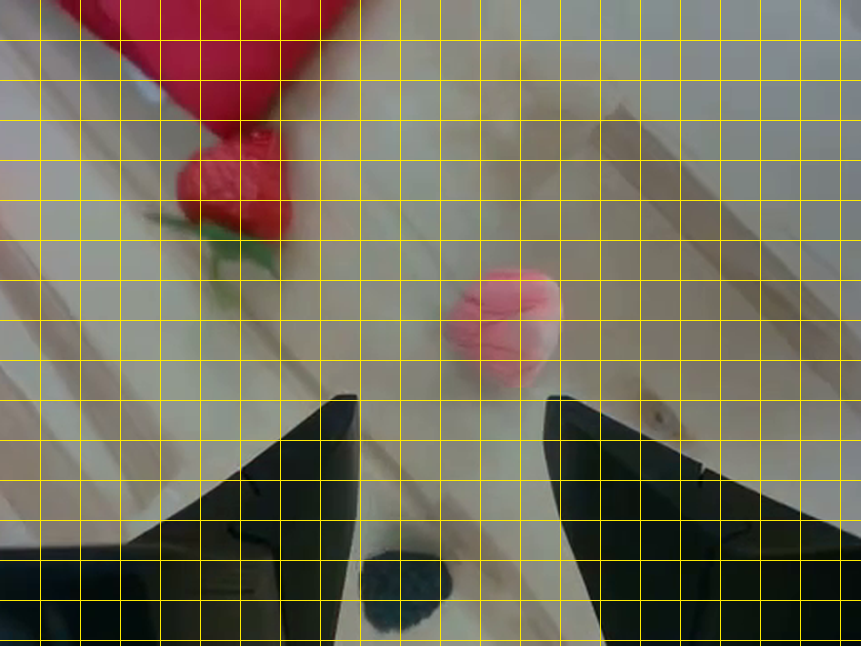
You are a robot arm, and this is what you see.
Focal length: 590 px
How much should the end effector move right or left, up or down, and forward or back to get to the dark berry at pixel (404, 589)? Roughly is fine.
1 centimeter left; 7 centimeters down; 3 centimeters forward

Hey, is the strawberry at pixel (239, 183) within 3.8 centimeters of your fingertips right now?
no

